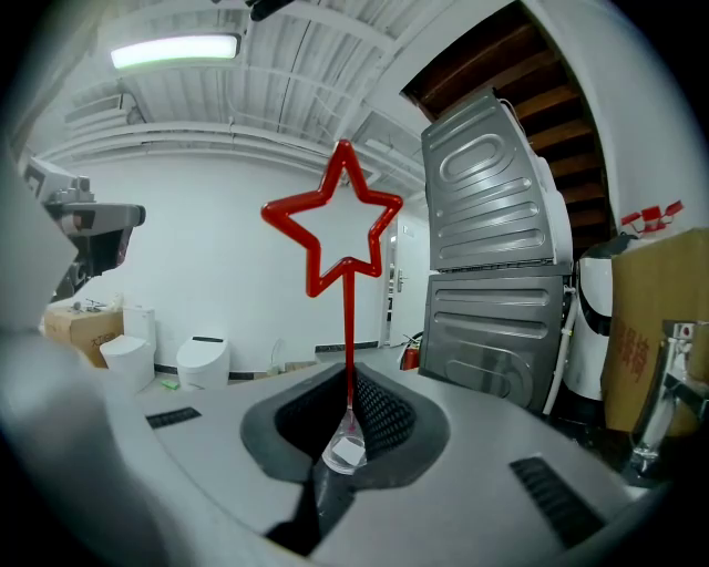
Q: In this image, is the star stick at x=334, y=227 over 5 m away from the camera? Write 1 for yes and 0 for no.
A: 0
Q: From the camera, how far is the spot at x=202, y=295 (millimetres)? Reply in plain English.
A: The spot at x=202, y=295 has a depth from the camera of 1392 mm.
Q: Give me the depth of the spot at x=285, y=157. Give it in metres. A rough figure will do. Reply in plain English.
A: Measured from the camera, the spot at x=285, y=157 is 1.67 m away.
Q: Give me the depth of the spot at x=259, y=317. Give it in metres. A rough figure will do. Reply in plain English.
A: From where the picture was taken, the spot at x=259, y=317 is about 1.67 m away.
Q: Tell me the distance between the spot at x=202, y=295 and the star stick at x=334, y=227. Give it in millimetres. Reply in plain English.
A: The distance from the spot at x=202, y=295 to the star stick at x=334, y=227 is 1710 mm.
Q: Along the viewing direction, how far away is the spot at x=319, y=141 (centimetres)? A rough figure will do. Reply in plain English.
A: The spot at x=319, y=141 has a depth from the camera of 168 cm.
